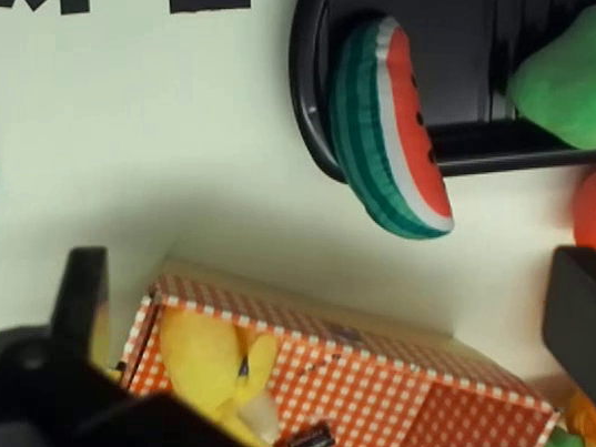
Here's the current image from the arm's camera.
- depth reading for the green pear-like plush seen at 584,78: 0.491 m.
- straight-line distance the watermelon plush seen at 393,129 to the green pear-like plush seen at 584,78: 0.116 m.
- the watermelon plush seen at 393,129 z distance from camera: 0.464 m.
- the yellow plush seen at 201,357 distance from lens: 0.518 m.
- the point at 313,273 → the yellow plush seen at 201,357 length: 0.105 m.
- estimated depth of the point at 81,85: 0.494 m.
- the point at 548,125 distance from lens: 0.516 m.
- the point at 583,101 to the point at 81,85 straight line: 0.295 m.
